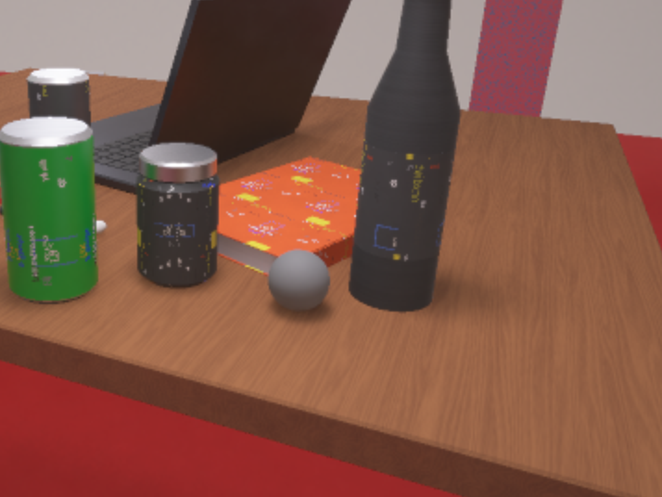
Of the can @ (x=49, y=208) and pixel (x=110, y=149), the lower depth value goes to the can @ (x=49, y=208).
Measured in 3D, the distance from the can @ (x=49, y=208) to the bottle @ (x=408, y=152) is twenty-four centimetres.
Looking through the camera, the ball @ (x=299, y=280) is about fifty centimetres away.
